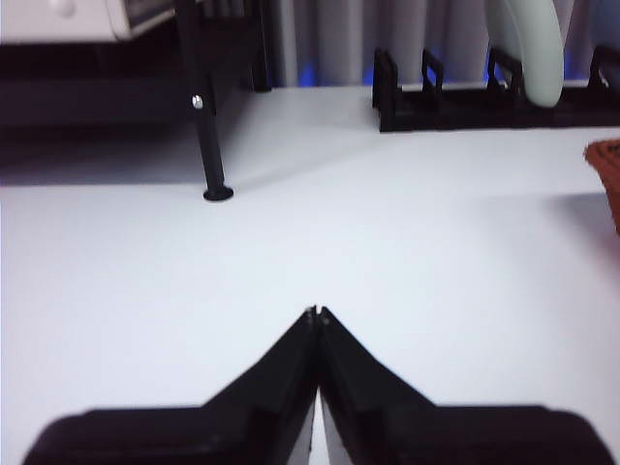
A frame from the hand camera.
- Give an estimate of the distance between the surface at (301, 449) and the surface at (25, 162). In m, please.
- approx 0.535 meters
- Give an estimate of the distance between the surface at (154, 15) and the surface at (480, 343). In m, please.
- approx 0.369 meters
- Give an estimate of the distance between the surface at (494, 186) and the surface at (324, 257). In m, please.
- approx 0.200 meters
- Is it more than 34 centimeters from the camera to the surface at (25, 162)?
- yes
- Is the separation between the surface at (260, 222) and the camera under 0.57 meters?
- yes
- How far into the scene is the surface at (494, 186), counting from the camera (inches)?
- The depth is 16.9 inches.
